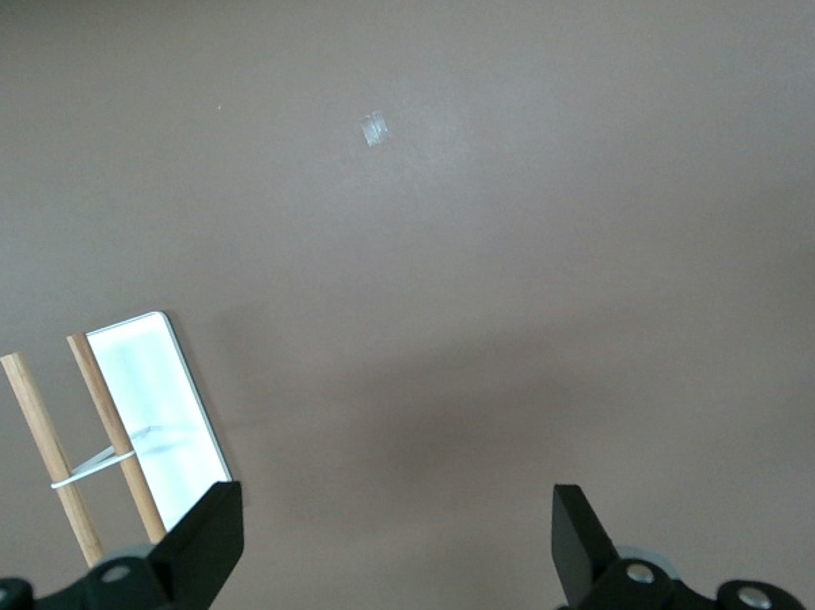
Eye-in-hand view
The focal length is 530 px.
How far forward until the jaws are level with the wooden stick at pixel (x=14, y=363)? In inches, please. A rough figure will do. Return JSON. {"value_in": 11}
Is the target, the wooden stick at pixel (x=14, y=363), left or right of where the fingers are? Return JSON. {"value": "left"}
